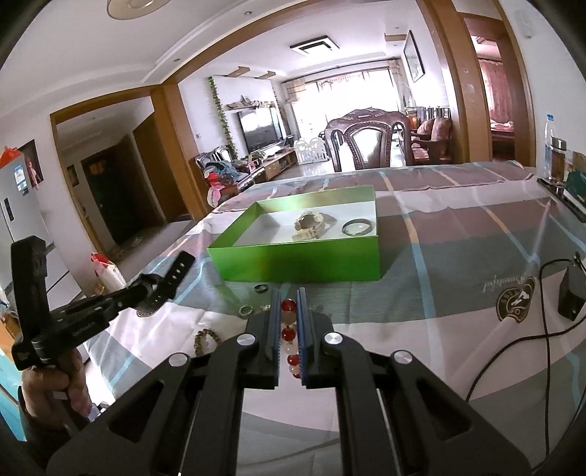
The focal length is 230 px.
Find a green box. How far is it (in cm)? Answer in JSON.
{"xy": [348, 258], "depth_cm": 29.1}
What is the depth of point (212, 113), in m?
3.446
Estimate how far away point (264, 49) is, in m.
2.920
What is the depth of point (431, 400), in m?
0.043
